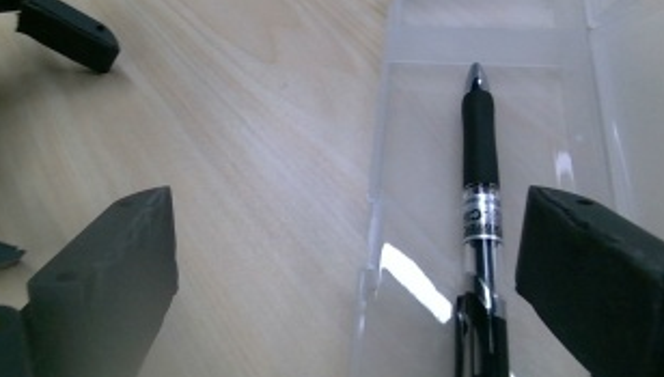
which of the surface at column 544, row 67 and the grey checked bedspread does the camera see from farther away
No grey checked bedspread visible.
I want to know how far the surface at column 555, row 365 is from the surface at column 425, row 287. In centimetres, please.
4.2 centimeters.
